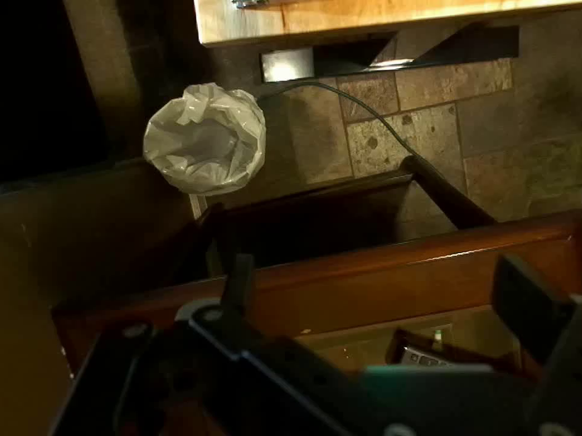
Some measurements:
From this vantage point, how far off is the spot at (57, 391)? Answer in a sentence. The camera is separated from the spot at (57, 391) by 58.1 cm.
distance camera the spot at (129, 152)
Answer in a sentence. The image puts the spot at (129, 152) at a depth of 120.3 cm.
What is the depth value of the spot at (430, 74)? Answer in a sentence. The image puts the spot at (430, 74) at a depth of 116.3 cm.
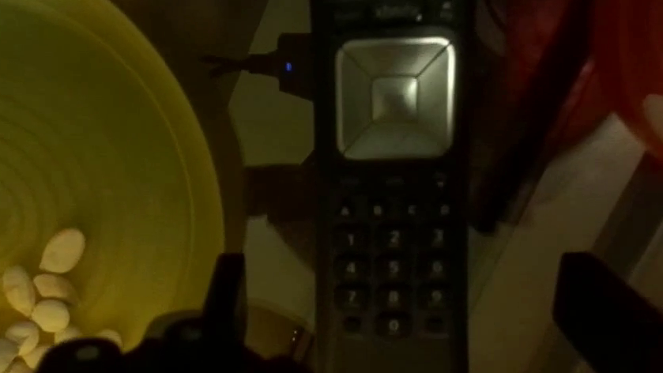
From this vantage point, how far off is the spot at (416, 362)? Answer in a sentence. The camera is separated from the spot at (416, 362) by 19.1 cm.
distance camera the spot at (379, 233)
Answer in a sentence. The image puts the spot at (379, 233) at a depth of 18.1 cm.
What is the depth value of the spot at (143, 145)? Answer in a sentence. The image puts the spot at (143, 145) at a depth of 19.0 cm.
